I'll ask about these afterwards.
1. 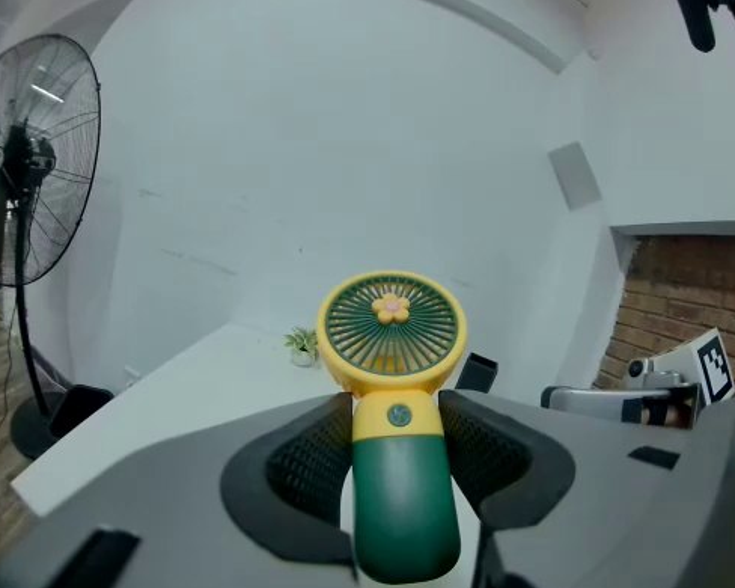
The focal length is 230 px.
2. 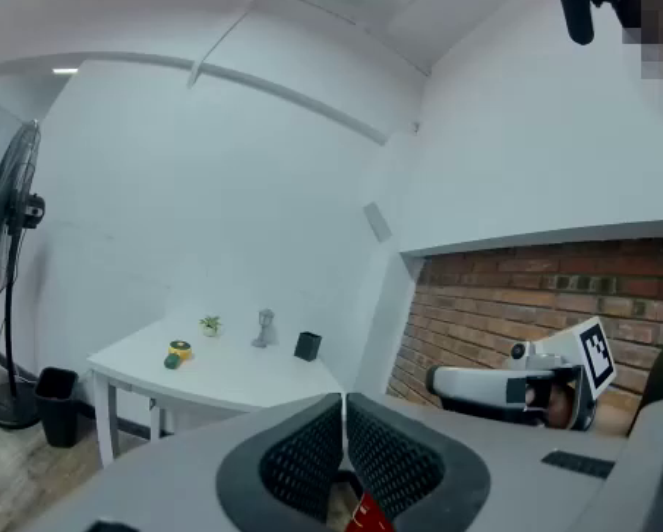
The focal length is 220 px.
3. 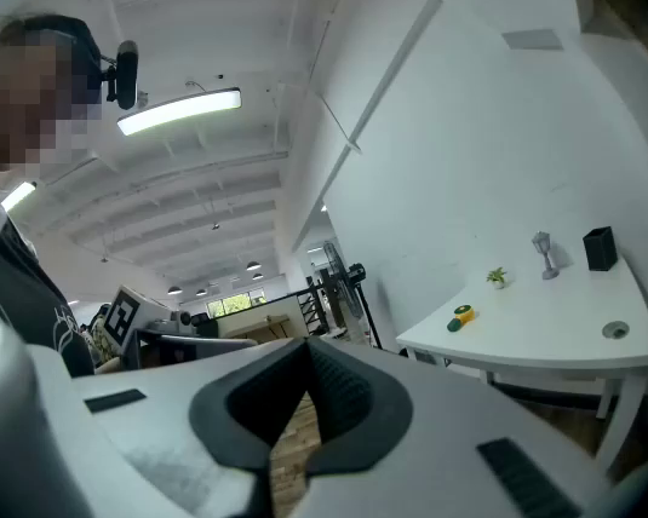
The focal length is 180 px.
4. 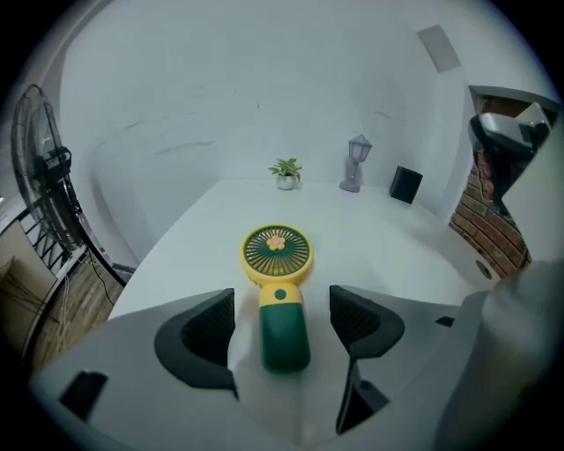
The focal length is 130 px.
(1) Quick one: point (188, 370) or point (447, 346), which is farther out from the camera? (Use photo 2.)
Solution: Between point (447, 346) and point (188, 370), the greater distance from the camera belongs to point (447, 346).
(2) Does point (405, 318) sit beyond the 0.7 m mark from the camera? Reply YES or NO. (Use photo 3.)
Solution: YES
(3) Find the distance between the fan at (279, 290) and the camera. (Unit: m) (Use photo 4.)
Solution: Seen from the camera, the fan at (279, 290) lies at a depth of 0.102 m.
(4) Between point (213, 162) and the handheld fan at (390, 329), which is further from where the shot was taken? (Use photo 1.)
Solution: Given the handheld fan at (390, 329) and point (213, 162), the farther one from the lens is point (213, 162).
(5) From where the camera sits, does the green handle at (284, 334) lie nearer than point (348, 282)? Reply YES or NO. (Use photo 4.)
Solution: YES
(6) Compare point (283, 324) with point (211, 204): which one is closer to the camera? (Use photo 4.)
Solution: Looking at point (283, 324) and point (211, 204), the camera sits closer to point (283, 324).
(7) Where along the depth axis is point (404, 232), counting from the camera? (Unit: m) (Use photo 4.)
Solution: Along the camera's viewing axis, point (404, 232) is 0.233 m out.
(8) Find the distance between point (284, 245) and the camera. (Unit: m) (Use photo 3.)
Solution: The camera's distance to point (284, 245) comes out to 4.607 m.
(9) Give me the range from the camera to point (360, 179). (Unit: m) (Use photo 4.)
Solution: Point (360, 179) lies at roughly 0.483 m from the camera.
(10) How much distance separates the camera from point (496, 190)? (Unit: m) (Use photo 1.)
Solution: The scene depth at point (496, 190) is 0.593 m.
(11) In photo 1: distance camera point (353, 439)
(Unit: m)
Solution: As far as I can tell, point (353, 439) is 0.100 m from the camera.
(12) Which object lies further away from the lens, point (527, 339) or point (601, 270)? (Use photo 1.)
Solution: Between point (527, 339) and point (601, 270), the more distant from the lens is point (527, 339).
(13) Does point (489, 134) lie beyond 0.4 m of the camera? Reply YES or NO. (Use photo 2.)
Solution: YES
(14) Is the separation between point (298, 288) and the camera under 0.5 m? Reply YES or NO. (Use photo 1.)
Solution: NO
